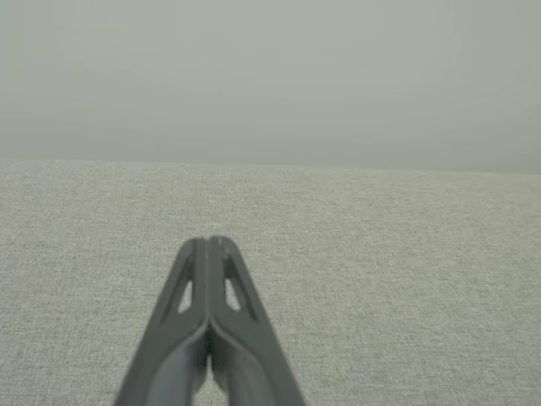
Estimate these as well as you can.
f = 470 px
Prompt: Which is farther away in this picture, the spot at x=123, y=334 or the spot at x=522, y=54?
Response: the spot at x=522, y=54

Prompt: is the spot at x=305, y=352 closer than 50 cm to the camera
Response: yes

Prompt: Calculate the distance from the spot at x=522, y=54 to the spot at x=305, y=352.
Response: ~58.5 cm

Prompt: Which is the far one, the spot at x=222, y=0 or the spot at x=432, y=319?
Response: the spot at x=222, y=0

Prompt: Is the spot at x=323, y=381 out past 20 cm from the camera?
Response: yes

Prompt: Give me the direct distance from the spot at x=432, y=319 to the spot at x=222, y=0.
Response: ~46.6 cm

Prompt: Checking: how far is the spot at x=123, y=334 from the spot at x=429, y=367?
Response: ~17.1 cm

Prompt: please estimate depth for the spot at x=429, y=367
Response: ~26.7 cm

